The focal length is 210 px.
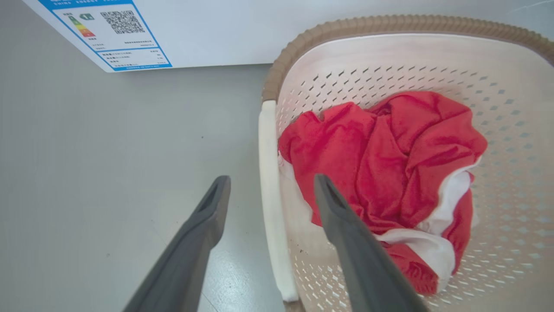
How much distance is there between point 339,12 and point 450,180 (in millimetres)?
181

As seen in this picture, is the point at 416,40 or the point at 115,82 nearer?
the point at 416,40

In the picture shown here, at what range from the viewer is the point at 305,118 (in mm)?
239

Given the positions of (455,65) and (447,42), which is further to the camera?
(455,65)

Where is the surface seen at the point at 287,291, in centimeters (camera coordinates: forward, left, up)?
(10.2, -0.6, -7.0)

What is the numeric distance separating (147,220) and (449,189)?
0.318 metres

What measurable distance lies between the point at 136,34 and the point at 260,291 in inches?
12.02

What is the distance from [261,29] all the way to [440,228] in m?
0.252

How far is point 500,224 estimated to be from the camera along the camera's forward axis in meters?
0.218

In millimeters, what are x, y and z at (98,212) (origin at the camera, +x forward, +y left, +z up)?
(246, 213, -76)

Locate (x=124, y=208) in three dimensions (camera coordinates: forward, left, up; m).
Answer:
(0.249, 0.182, -0.071)

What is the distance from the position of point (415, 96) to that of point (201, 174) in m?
0.262

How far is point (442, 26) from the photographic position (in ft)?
0.500

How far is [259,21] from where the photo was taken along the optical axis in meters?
0.197

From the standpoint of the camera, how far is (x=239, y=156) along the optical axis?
268mm

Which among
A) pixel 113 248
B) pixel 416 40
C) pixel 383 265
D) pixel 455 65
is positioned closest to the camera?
pixel 383 265

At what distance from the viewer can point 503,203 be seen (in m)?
0.219

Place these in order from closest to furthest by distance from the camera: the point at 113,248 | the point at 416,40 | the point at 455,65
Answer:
1. the point at 416,40
2. the point at 455,65
3. the point at 113,248

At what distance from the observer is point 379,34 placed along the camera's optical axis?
14.9 cm

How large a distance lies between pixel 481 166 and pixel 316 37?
25.5cm

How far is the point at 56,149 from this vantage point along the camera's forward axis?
251mm

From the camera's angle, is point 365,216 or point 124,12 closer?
point 124,12

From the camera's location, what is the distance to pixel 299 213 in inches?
9.60
